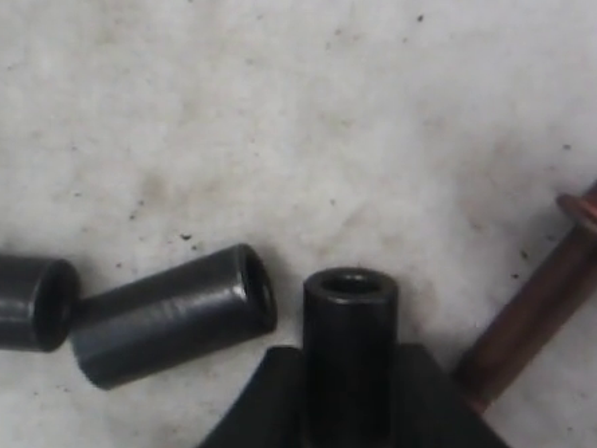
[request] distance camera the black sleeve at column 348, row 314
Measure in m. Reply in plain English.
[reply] 0.11m, roughly.
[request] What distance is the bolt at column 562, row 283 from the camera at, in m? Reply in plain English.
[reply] Its depth is about 0.12m.
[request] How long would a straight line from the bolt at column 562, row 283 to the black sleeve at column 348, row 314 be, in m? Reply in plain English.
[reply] It's about 0.04m.
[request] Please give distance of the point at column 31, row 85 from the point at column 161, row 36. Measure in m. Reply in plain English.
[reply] ~0.03m
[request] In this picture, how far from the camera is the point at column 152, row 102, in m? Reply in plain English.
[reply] Maybe 0.13m.
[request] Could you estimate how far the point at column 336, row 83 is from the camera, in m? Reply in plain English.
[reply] Close to 0.12m.
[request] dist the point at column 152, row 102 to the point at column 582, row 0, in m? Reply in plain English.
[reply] About 0.08m.
